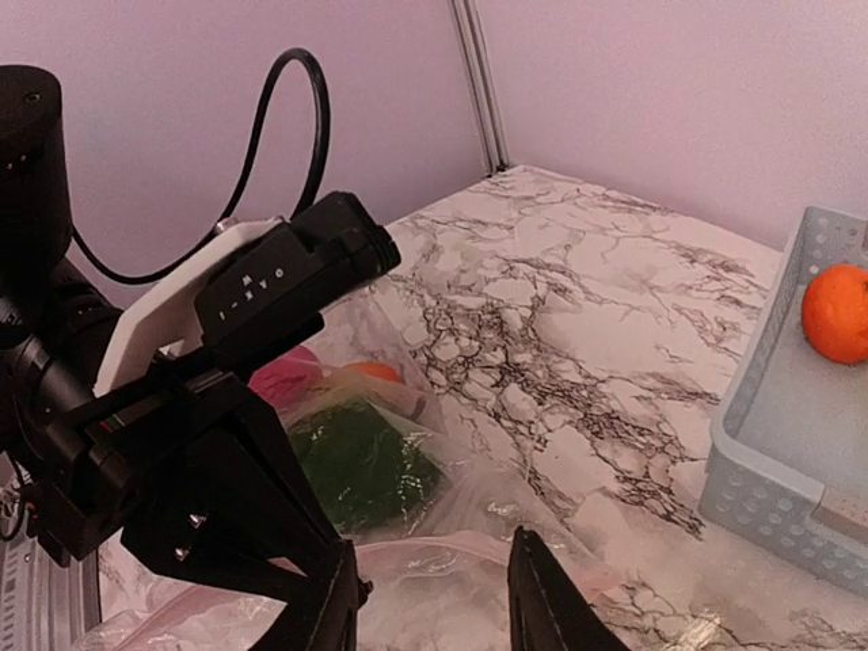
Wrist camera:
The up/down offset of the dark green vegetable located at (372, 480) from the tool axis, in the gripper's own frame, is 13.2 centimeters down.
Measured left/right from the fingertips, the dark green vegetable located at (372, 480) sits 3.3 centimeters to the left.
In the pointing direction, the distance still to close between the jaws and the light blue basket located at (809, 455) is 10.0 centimeters.
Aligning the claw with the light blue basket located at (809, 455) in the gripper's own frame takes 25.0 centimeters to the right and 8.8 centimeters down.
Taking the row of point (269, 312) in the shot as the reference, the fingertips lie below it.
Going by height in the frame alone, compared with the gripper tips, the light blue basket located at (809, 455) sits higher.
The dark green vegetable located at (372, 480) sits 29.0 centimeters from the camera.
